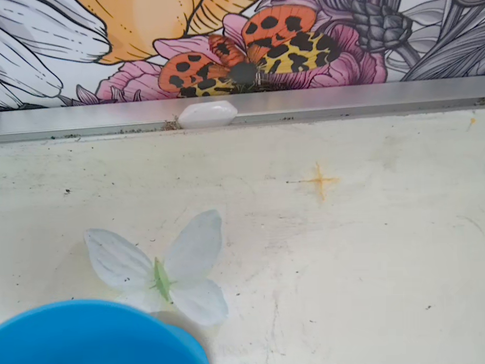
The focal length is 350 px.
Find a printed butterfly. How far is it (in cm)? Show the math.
Location: (285, 47)
Edges: (165, 91), (310, 30)
Span in pixels = sqrt((310 - 165)^2 + (91 - 30)^2) = 157 px
Real span: about 13.1 cm
Depth = focal length * real span / span in pixels = 350 * 13.1 / 157 = 29.2 cm
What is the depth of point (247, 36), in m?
0.27
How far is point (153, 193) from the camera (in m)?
0.28
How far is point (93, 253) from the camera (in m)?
0.27
